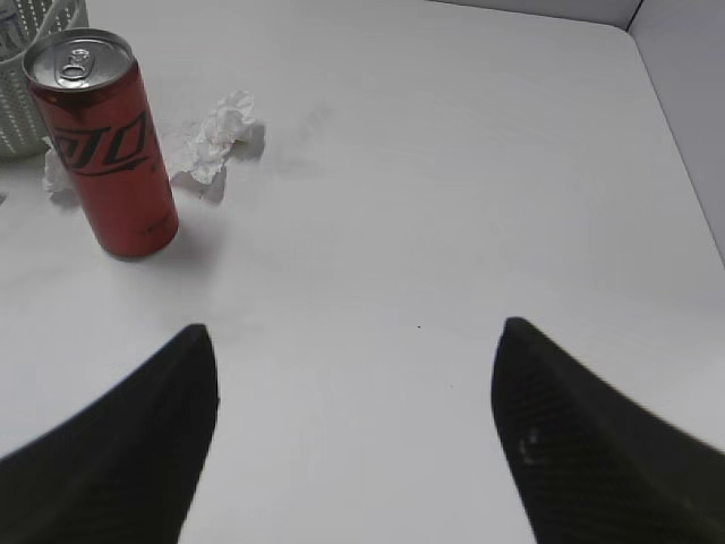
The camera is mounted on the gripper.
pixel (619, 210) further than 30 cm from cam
yes
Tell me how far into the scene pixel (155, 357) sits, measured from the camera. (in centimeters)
The depth is 10.1 cm.
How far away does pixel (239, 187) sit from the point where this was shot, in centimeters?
The camera is 42.5 cm from pixel (239, 187).
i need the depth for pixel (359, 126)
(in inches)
19.0 in from the camera.
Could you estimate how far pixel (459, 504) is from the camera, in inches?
The camera is 11.7 in from pixel (459, 504).
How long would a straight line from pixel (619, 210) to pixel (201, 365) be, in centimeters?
They're about 41.6 cm apart.
